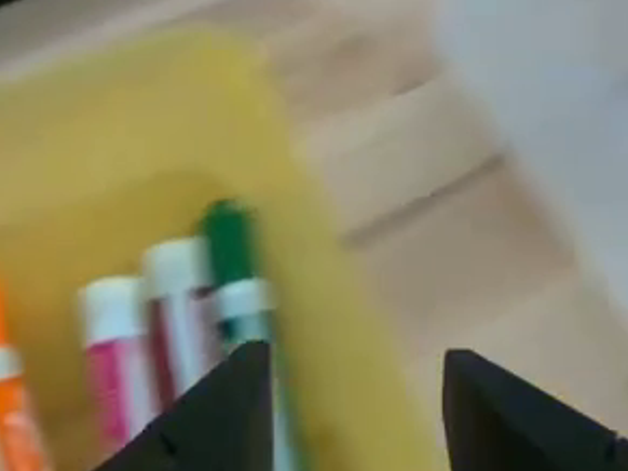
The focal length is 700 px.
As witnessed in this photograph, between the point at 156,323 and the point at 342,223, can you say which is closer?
the point at 156,323

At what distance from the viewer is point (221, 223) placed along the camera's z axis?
21.7 cm

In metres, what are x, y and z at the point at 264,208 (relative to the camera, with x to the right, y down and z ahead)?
(-0.017, -0.009, 0.237)

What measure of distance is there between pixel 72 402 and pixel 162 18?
137mm

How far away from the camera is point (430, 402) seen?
0.226 m

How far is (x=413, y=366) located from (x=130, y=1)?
0.162m

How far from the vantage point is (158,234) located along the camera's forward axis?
228 millimetres

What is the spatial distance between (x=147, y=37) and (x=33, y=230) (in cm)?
8.0

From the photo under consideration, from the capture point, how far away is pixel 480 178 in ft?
0.834

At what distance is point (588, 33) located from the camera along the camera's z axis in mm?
282

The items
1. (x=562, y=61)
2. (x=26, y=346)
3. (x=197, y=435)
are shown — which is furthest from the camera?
(x=562, y=61)

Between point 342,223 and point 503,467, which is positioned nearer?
point 503,467

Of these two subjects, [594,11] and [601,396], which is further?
[594,11]

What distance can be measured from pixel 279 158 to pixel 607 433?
179 millimetres

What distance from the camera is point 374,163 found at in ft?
0.817

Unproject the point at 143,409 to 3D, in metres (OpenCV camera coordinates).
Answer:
(-0.047, 0.048, 0.191)

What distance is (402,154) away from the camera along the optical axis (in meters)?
0.252

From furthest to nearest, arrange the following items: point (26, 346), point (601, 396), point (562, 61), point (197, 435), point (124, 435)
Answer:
point (562, 61)
point (601, 396)
point (26, 346)
point (124, 435)
point (197, 435)

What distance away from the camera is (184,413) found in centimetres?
7.9

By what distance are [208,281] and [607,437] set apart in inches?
5.95

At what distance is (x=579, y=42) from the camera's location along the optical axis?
0.920ft

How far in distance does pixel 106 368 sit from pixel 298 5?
0.495 ft

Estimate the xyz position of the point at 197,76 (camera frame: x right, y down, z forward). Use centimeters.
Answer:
(-4.1, -5.6, 24.6)
